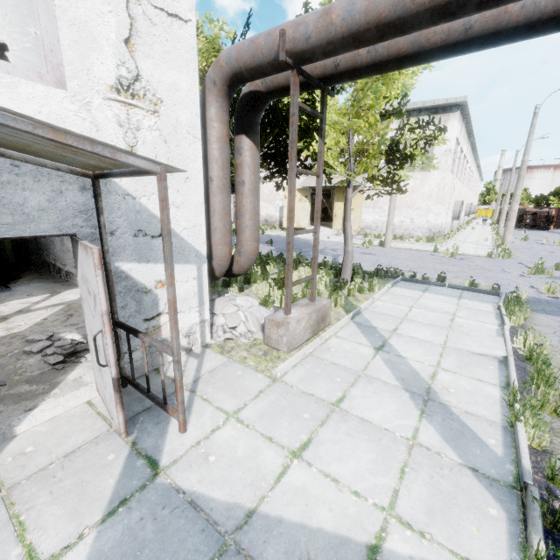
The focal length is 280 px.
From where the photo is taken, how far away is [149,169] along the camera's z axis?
2.51 metres

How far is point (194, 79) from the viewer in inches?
172

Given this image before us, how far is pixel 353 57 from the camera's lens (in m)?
4.53

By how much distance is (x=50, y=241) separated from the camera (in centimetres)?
951

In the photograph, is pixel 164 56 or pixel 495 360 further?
pixel 495 360

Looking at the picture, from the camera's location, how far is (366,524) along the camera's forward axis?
97.0 inches

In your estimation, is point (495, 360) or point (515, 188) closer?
point (495, 360)

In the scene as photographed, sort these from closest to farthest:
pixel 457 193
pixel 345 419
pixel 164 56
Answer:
pixel 345 419
pixel 164 56
pixel 457 193

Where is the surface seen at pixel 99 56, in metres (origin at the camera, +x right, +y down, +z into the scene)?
(-2.16, -2.67, 3.34)

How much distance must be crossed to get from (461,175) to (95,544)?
38.8m

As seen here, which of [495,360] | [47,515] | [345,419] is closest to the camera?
[47,515]

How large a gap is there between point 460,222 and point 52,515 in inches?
1874

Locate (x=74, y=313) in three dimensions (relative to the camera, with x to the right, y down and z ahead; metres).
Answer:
(-4.84, 0.79, 6.61)

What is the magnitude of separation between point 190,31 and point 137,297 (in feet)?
13.3

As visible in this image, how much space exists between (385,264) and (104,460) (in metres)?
12.8

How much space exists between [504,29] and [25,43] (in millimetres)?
10870

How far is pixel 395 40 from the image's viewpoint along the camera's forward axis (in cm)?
415

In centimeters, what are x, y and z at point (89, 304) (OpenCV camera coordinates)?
(-219, 29, 322)

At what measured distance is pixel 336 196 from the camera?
26844 millimetres

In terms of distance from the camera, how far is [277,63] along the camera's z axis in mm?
4438

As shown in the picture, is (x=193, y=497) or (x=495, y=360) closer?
(x=193, y=497)

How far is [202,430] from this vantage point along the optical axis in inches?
136

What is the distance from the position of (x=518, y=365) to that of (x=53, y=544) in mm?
6745
